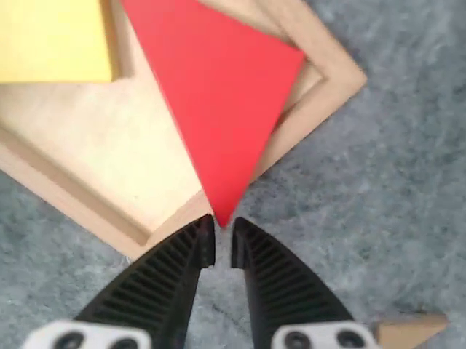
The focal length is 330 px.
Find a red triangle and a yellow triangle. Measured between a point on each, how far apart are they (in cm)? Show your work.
Red triangle: at (226, 75), depth ≈ 11.5 cm
Yellow triangle: at (408, 334), depth ≈ 16.8 cm
Difference across the image ≈ 14.8 cm
Depth difference = 16.8 - 11.5 = 5.3 cm
Straight-line distance = √(difference across the image² + depth difference²) = √(14.8² + 5.3²) = 15.7 cm
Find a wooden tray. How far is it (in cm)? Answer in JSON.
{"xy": [97, 149], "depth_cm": 13.4}
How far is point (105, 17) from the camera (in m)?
0.110
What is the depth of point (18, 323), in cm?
17.9
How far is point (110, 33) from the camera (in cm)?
11.3
